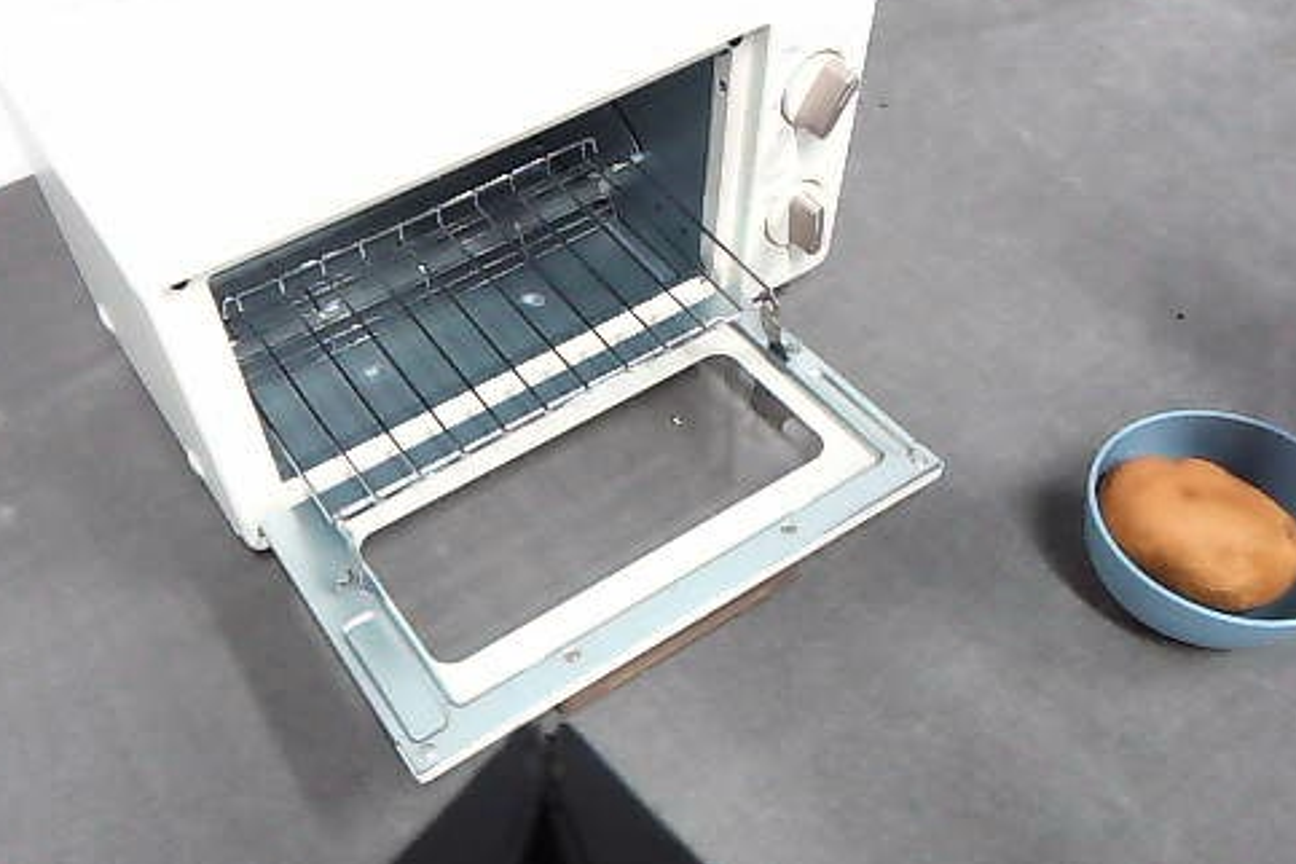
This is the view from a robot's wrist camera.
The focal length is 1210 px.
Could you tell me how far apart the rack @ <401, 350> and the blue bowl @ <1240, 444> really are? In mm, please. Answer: 418 mm
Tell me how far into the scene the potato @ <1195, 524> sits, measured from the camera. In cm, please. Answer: 54.2 cm
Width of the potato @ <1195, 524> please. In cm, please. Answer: 6.0 cm
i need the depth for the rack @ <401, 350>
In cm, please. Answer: 65.7 cm
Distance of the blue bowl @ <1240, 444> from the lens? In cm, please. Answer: 57.9 cm
